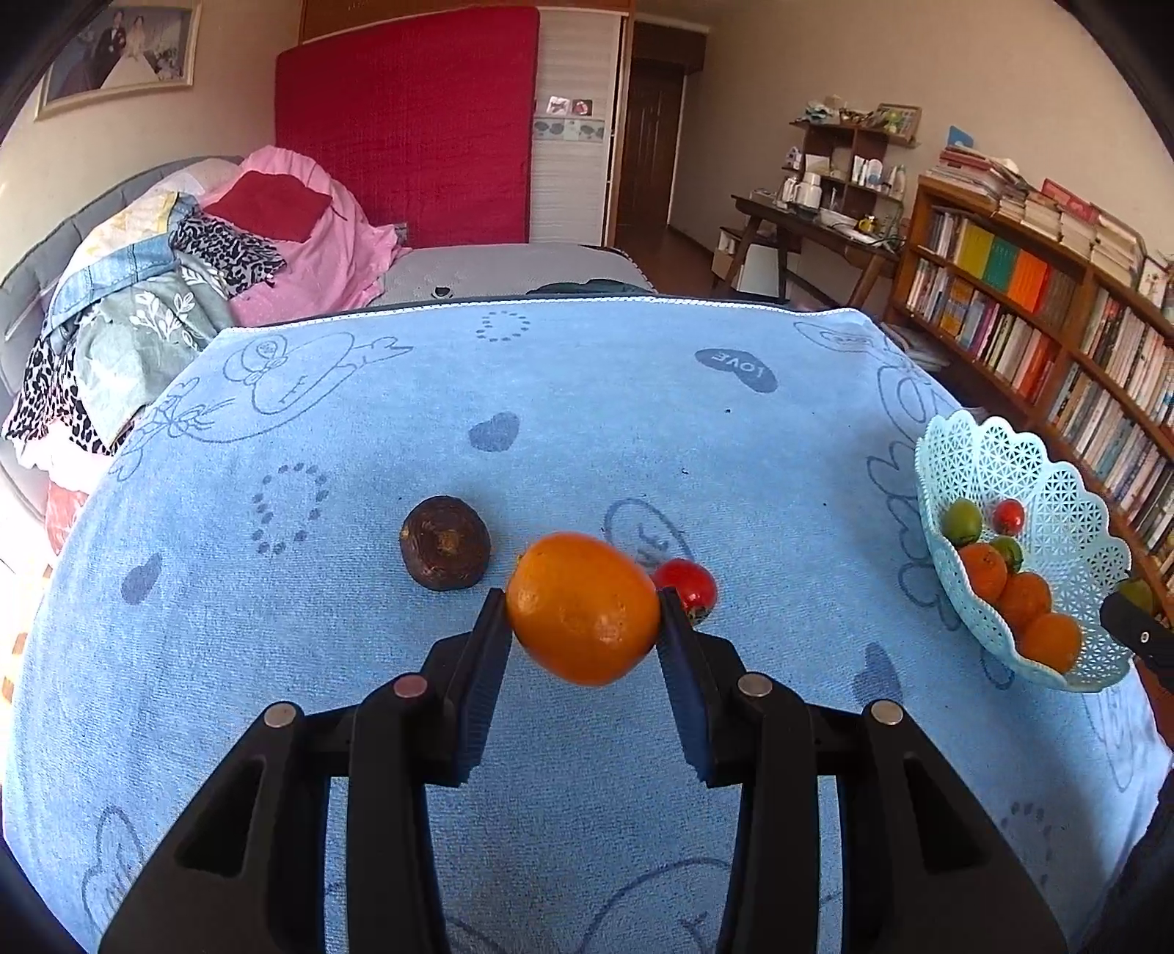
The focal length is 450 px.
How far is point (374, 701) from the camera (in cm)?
7.2
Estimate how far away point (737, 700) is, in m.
0.075
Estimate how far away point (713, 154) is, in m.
3.353
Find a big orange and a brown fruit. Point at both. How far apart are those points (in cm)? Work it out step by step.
Big orange: at (585, 610), depth ≈ 10.2 cm
Brown fruit: at (442, 534), depth ≈ 18.3 cm
Gap in the image plane ≈ 6.0 cm
Depth gap = 18.3 − 10.2 = 8.1 cm
Distance = √(gap in the image plane² + depth gap²) = √(6.0² + 8.1²) = 10.1 cm
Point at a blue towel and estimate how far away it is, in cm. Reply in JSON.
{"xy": [230, 574], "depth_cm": 17.2}
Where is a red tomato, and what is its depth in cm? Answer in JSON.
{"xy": [687, 577], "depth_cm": 17.8}
